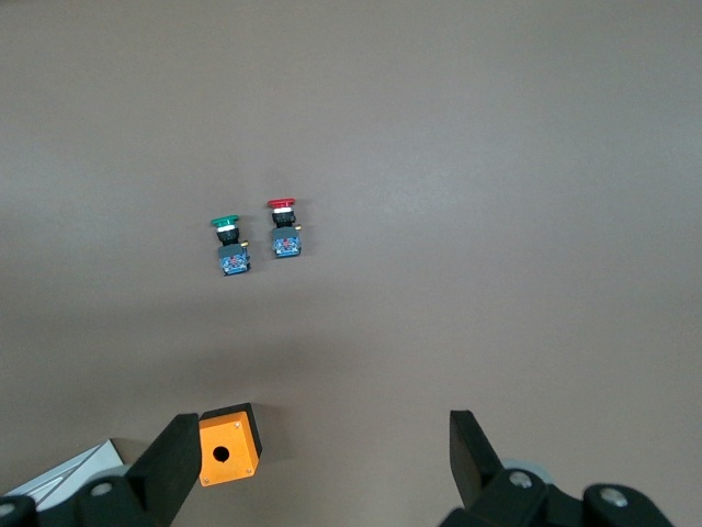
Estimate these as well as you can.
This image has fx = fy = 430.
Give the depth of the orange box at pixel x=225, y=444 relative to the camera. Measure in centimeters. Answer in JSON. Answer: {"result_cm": 56.4}
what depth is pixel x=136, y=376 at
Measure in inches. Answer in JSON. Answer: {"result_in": 24.2}
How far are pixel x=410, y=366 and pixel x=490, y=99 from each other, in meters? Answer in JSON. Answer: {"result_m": 0.395}
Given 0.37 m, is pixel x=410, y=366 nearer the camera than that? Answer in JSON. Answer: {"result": false}
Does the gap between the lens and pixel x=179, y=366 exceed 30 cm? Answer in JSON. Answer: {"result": true}
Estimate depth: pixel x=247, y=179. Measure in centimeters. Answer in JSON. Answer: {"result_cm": 59.2}
